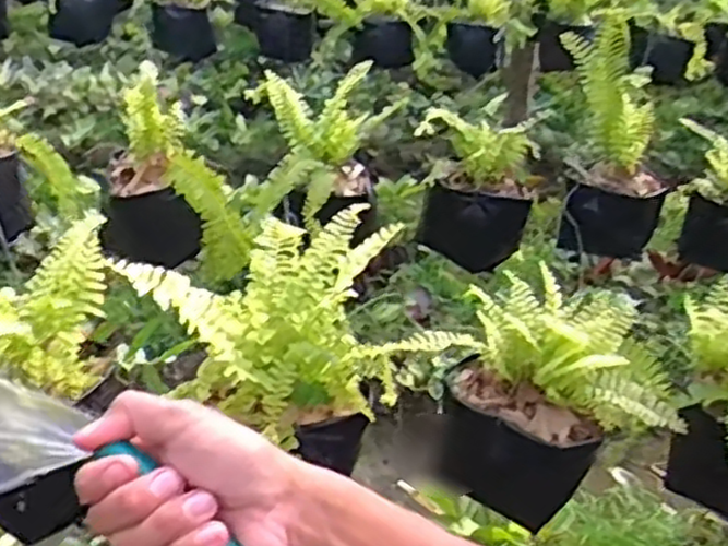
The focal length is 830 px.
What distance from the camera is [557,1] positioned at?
226.4 centimetres

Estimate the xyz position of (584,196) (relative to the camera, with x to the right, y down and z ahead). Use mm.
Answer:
(334, -116, 1256)

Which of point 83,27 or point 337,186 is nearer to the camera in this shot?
point 337,186

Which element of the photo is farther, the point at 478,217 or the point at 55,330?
the point at 478,217

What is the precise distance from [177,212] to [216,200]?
5.3cm

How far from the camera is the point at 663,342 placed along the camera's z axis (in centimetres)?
226.4

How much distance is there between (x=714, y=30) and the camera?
2.56 metres

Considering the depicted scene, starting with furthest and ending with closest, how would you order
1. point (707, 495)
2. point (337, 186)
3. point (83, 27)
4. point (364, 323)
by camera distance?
point (364, 323) > point (83, 27) > point (337, 186) > point (707, 495)

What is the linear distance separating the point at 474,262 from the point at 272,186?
1.177ft

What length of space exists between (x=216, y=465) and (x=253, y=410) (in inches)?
13.36

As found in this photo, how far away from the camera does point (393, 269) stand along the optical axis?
2481 mm

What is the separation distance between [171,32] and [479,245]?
1.13 m

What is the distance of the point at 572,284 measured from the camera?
8.880ft

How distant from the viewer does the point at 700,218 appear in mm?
1374

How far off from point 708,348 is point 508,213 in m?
0.43

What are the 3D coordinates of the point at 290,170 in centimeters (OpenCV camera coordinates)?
(-10.0, -13.9, 113.3)

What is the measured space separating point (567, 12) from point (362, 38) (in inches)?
23.21

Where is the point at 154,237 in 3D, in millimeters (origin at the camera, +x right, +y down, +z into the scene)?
(-278, -47, 1100)

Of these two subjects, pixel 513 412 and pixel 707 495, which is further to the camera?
pixel 707 495

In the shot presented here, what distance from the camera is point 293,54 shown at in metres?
2.09

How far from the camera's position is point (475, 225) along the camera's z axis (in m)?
1.26

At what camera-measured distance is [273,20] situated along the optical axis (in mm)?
2056

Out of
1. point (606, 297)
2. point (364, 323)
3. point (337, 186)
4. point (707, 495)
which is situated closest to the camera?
point (707, 495)
